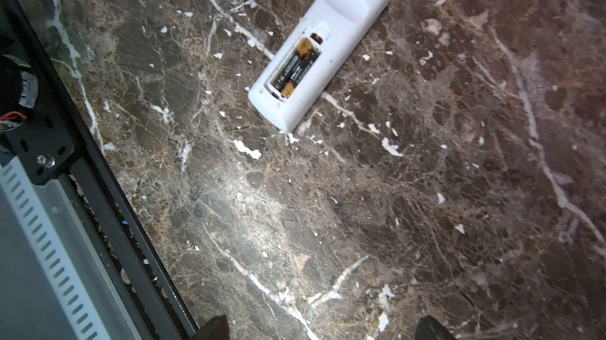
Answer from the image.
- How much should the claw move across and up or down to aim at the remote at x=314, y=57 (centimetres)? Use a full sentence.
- Pointing the fingers straight at the remote at x=314, y=57 calls for a shift of 0.2 cm left and 10.3 cm up.
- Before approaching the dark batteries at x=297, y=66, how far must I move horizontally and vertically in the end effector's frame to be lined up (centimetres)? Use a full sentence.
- To center the dark batteries at x=297, y=66 on the tool axis, the gripper moves 1.7 cm left and 9.7 cm up.
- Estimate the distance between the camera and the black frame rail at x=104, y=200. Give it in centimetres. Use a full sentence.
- The camera's distance to the black frame rail at x=104, y=200 comes out to 24.7 cm.
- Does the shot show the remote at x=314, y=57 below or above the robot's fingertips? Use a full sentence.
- In the shot, the remote at x=314, y=57 is above the robot's fingertips.
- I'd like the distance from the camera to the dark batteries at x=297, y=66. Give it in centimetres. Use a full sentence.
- The distance from the camera to the dark batteries at x=297, y=66 is 19.5 cm.
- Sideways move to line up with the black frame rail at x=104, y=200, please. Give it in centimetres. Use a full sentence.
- The side-to-side move that centers the gripper on the black frame rail at x=104, y=200 is 23.3 cm left.
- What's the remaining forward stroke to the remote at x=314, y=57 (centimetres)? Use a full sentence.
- The approach-axis offset between the TCP and the remote at x=314, y=57 is 16.0 cm.
